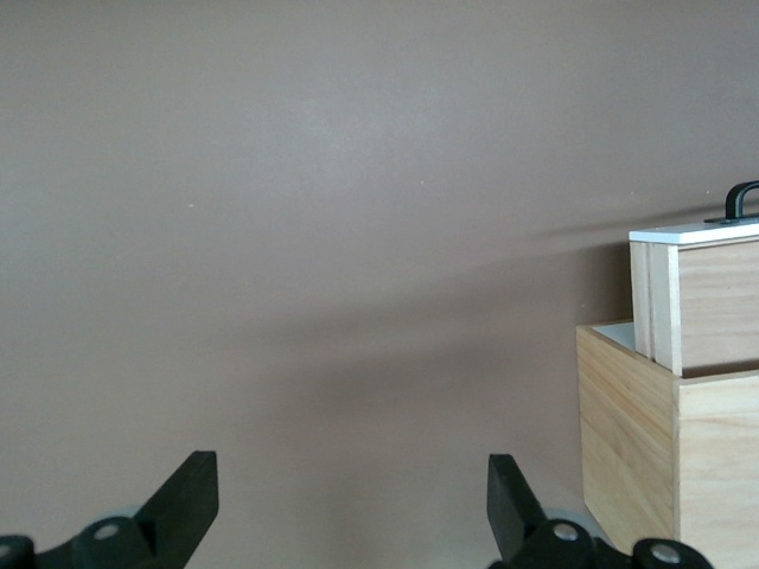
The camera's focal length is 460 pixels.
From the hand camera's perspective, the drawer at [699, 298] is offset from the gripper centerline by 28 mm up.
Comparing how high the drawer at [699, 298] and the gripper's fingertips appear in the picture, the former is higher.
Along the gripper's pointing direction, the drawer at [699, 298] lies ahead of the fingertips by 292 mm.
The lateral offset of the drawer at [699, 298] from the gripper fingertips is 323 mm to the right.
